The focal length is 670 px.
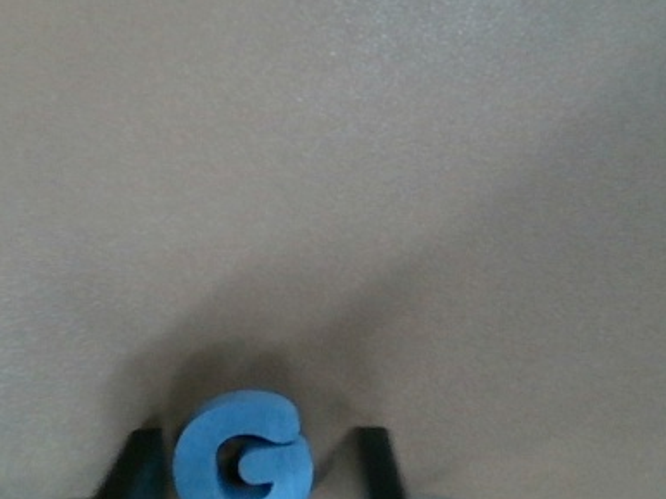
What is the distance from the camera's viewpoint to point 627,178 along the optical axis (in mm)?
156

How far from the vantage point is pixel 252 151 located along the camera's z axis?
0.493 ft

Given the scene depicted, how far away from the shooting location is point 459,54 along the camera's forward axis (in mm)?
151

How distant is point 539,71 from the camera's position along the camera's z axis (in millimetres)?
152

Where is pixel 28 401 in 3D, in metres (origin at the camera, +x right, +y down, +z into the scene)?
(-0.071, 0.035, 0.154)

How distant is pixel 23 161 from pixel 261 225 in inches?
2.21

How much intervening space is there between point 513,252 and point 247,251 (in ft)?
0.201

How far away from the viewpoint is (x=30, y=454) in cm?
15.5

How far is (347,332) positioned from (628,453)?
0.241ft

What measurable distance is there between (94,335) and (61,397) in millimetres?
17

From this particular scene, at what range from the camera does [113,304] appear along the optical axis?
6.00 inches

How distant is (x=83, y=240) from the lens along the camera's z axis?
0.150 meters

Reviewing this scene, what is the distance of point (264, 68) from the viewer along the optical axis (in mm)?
148

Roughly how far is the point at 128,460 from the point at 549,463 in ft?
0.318

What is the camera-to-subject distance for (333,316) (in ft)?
0.511

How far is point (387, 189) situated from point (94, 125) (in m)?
0.068

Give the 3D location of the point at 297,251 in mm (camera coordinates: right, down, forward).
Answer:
(-8, 0, 153)

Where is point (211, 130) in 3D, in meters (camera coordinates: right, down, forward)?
(-0.028, -0.027, 0.149)
